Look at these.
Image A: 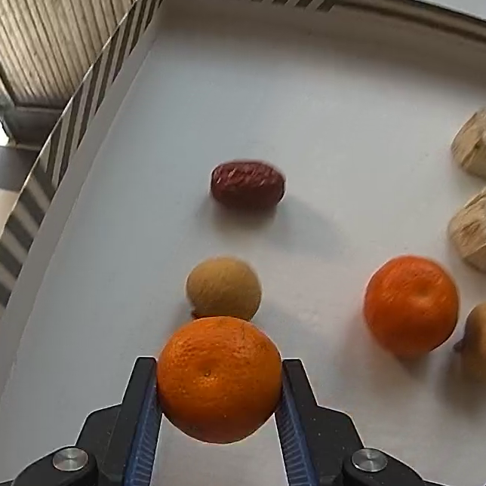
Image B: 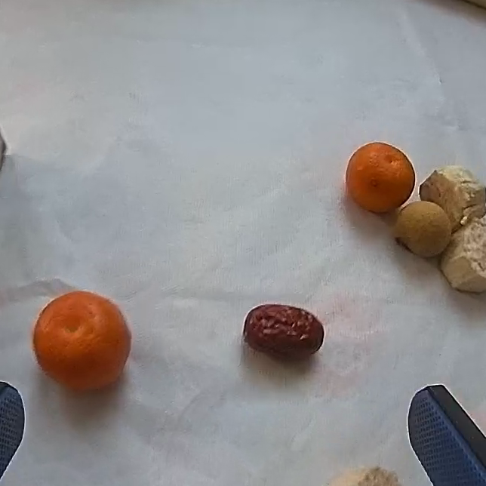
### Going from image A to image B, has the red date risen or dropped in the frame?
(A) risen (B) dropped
(B) dropped

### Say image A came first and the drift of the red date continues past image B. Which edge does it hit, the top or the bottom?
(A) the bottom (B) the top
(A) the bottom

